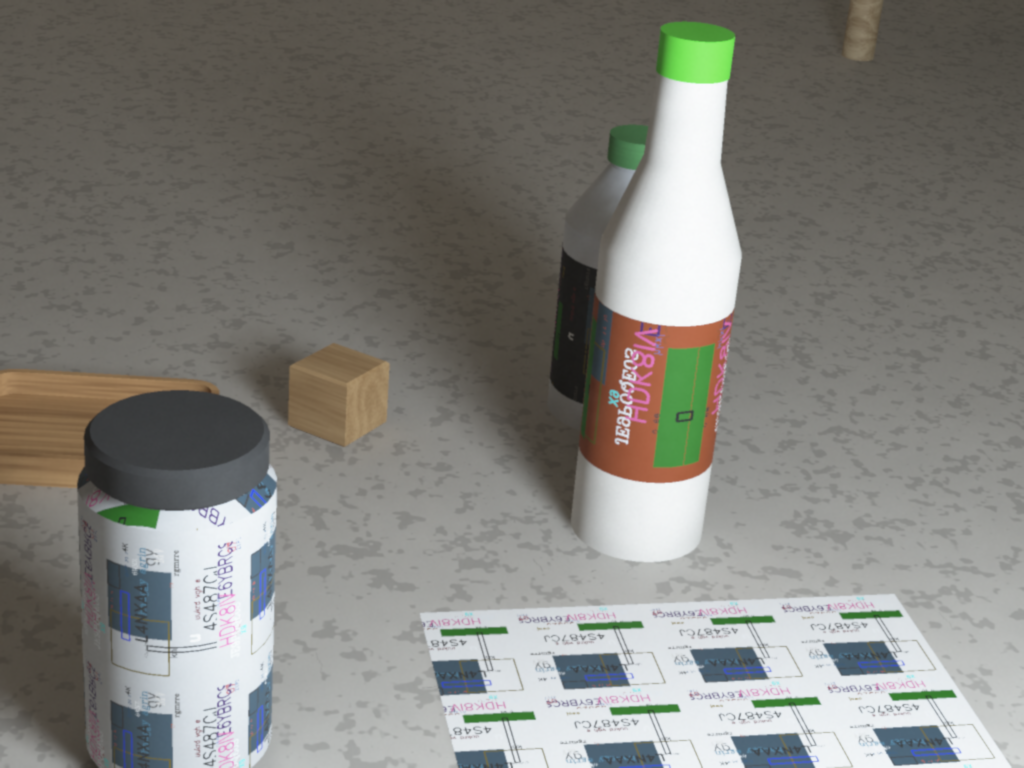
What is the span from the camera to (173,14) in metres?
1.537

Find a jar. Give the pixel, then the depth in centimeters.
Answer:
[177,582], 58.8 centimeters

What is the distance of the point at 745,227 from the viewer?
3.881 feet

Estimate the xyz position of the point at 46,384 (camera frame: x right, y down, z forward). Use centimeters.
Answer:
(-22.9, 0.0, 88.7)

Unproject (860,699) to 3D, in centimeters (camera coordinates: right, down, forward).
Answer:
(13.9, 12.5, 71.7)

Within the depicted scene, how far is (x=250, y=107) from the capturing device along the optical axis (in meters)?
1.328

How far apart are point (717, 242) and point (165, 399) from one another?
246 millimetres

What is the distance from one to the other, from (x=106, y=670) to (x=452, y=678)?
15.1 centimetres

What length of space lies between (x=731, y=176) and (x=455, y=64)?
0.994 ft

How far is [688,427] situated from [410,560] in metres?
0.134

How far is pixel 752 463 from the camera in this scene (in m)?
0.889

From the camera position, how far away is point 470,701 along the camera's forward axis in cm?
69.6

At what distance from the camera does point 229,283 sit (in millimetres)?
1037

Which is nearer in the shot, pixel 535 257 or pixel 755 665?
pixel 755 665

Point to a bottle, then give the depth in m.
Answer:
(662, 318), 0.746 m

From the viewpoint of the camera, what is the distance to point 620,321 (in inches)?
29.71

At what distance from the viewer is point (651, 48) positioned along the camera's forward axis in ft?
5.108

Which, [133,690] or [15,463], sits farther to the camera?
[15,463]
